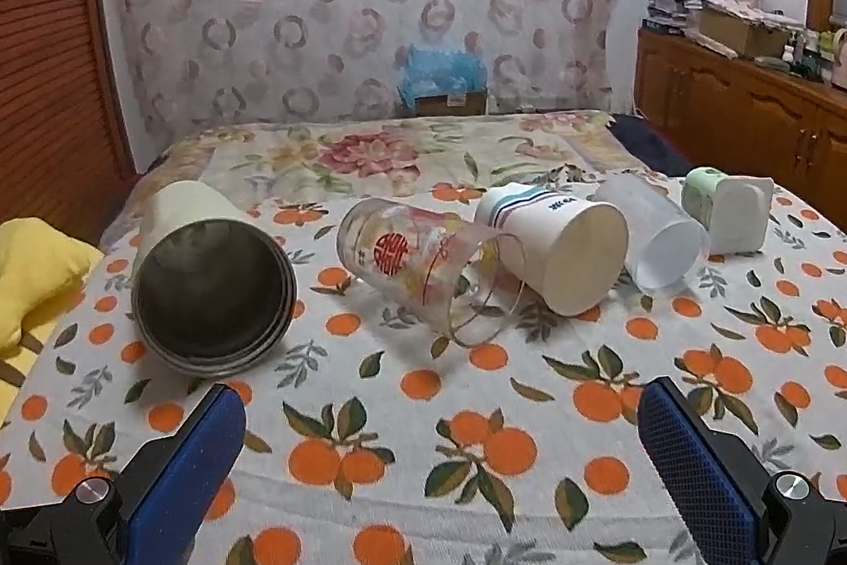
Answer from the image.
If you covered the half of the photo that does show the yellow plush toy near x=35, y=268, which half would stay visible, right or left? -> right
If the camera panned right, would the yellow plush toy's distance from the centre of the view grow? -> yes
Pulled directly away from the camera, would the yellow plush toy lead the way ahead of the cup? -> yes
